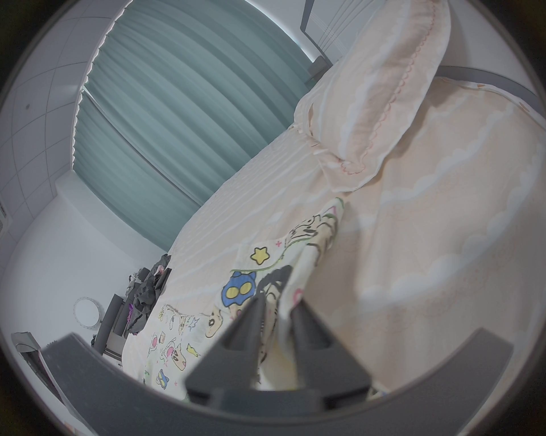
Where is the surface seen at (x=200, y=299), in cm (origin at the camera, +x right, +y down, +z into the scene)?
(-13.6, 15.1, 23.6)

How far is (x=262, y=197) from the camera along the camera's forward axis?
1.091ft

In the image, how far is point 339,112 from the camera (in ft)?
0.557

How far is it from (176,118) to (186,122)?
11.5 centimetres

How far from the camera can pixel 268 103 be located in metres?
1.030

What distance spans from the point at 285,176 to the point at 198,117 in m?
1.299

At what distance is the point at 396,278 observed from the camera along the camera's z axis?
81 millimetres

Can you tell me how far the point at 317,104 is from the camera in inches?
9.22

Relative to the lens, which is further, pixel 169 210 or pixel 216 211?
pixel 169 210

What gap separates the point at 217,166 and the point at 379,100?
1.452 meters

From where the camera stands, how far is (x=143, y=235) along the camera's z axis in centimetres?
196.7

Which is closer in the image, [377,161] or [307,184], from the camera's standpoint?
[377,161]

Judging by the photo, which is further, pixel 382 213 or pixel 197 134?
pixel 197 134

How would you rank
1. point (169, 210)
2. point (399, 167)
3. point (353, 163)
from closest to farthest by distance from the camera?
point (399, 167)
point (353, 163)
point (169, 210)

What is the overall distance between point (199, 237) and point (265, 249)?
0.469 metres

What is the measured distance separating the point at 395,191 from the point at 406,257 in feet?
0.230

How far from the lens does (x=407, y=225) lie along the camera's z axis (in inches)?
3.76

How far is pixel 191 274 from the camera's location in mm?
360

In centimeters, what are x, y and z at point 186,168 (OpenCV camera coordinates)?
(-90.1, -52.8, 136.3)

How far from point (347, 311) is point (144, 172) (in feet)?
6.819

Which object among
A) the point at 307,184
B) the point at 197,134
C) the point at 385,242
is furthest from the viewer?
the point at 197,134

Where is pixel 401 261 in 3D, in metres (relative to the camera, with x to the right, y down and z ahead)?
(0.095, 0.031, 0.085)

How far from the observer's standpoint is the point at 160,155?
1.257 metres
